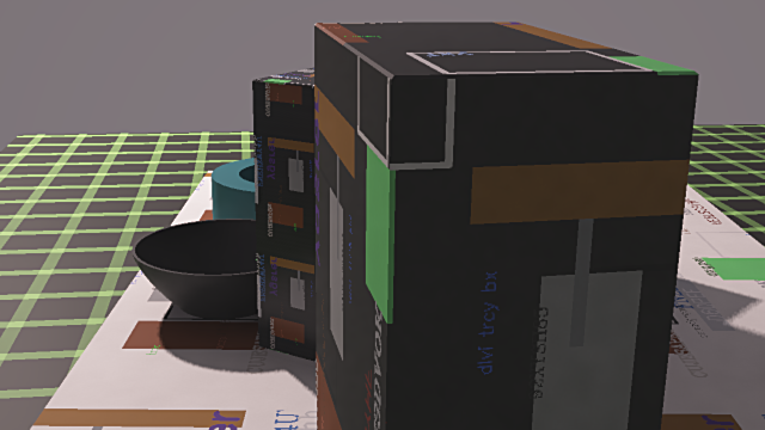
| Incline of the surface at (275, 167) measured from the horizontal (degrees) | 90 deg |
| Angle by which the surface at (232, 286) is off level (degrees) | 64 deg |
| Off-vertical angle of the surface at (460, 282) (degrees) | 0 deg |
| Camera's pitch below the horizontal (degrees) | 17 deg |
